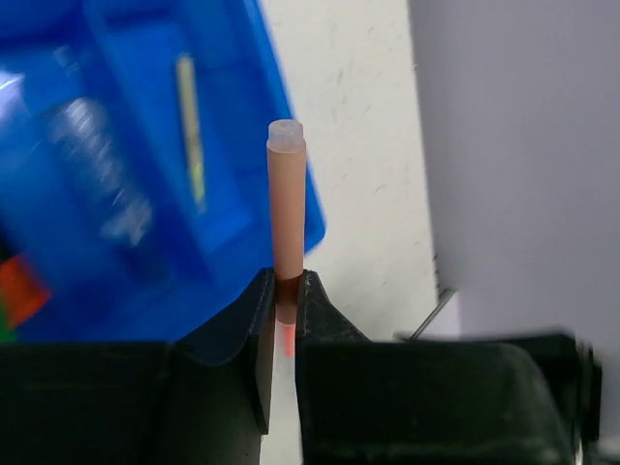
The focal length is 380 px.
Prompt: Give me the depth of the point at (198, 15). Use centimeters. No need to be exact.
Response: 26 cm

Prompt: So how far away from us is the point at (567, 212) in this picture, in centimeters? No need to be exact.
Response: 54 cm

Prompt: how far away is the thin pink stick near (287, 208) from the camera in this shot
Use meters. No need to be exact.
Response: 0.12 m

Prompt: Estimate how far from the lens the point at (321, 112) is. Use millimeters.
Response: 403 mm

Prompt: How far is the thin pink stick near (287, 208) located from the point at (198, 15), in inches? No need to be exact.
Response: 8 in

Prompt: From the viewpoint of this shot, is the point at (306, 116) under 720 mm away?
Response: yes

